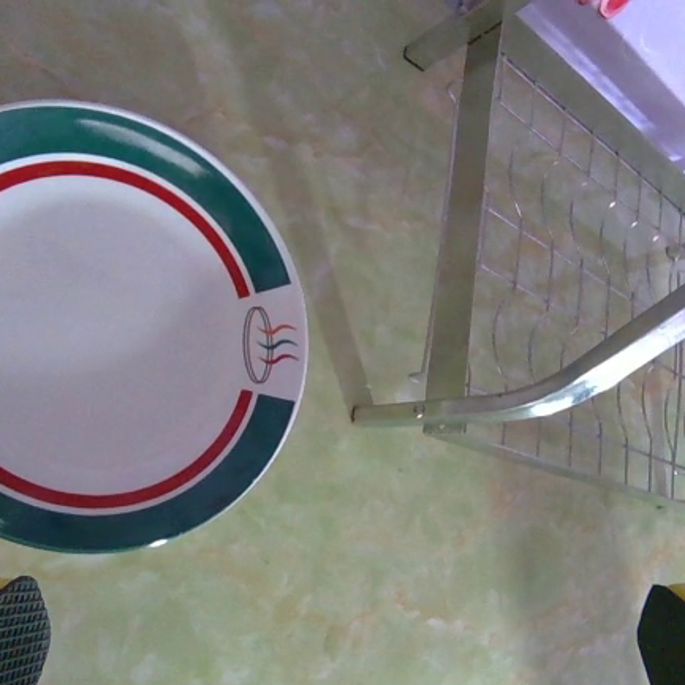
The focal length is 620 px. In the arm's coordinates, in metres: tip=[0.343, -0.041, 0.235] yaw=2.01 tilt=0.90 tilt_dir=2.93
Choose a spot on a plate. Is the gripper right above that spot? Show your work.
Plate: at (71, 304)
Where the gripper would land: (47, 510)
Offset right in the picture ≈ 0.005 m
Offset up in the picture ≈ 0.091 m
Picture right, in the arm's axes = (cos(yaw), sin(yaw)) = (cos(2.01), sin(2.01)) = (-0.425, 0.905)
Picture up, in the arm's axes = (-sin(yaw), cos(yaw)) = (-0.905, -0.425)
Move = offset right × picture right + offset up × picture up = 0.005 × (-0.425, 0.905) + 0.091 × (-0.905, -0.425) = (-0.084, -0.034) m
Goal = tip + move = (0.343, -0.041) + (-0.084, -0.034) = (0.259, -0.075) m
Length of the move = √((-0.084)² + (-0.034)²) = 0.091 m
Lined up (within 0.02 m)? 0.091 ≥ 0.02, so no
